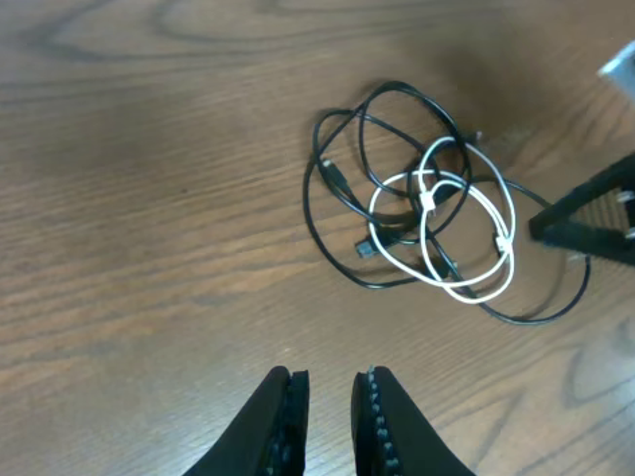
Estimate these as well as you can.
| est. distance the point at <406, 149> to the point at <283, 343> (inches) | 8.6 |
| closer to camera (the point at <347, 166> vs the point at <283, 343>) | point at <283, 343> |
| the point at <237, 96> camera distance (inches) | 15.1 |
| straight-line distance the point at <237, 96> to the point at <202, 422> (inches) | 10.5 |
